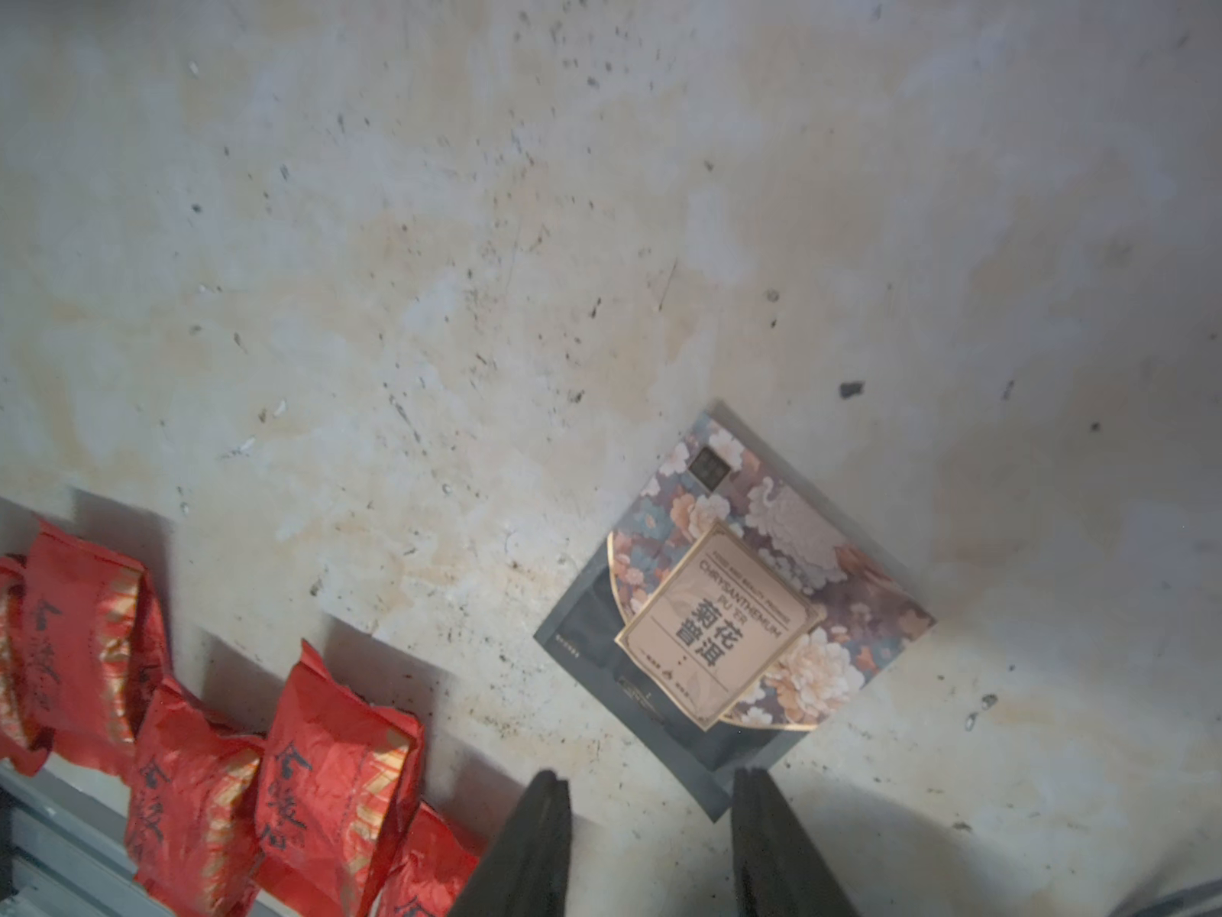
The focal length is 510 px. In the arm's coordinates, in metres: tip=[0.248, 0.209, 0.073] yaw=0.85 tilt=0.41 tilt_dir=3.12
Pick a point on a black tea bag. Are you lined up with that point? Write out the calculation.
Black tea bag: pixel (732, 611)
Where the gripper would land: (710, 639)
Error right in the image ≈ 0.006 m
Error up in the image ≈ 0.010 m
Image right, in the arm's axes = (cos(yaw), sin(yaw)) = (cos(0.85), sin(0.85)) = (0.660, 0.751)
Image up, in the arm's axes = (-sin(yaw), cos(yaw)) = (-0.751, 0.660)
Move = error right × image right + error up × image up = 0.006 × (0.660, 0.751) + 0.010 × (-0.751, 0.660) = (-0.004, 0.011) m
New position = tip + move = (0.248, 0.209) + (-0.004, 0.011) = (0.244, 0.220) m
Distance to move = √((-0.004)² + 0.011²) = 0.012 m
Lined up (within 0.02 m)? 0.012 < 0.02, so yes
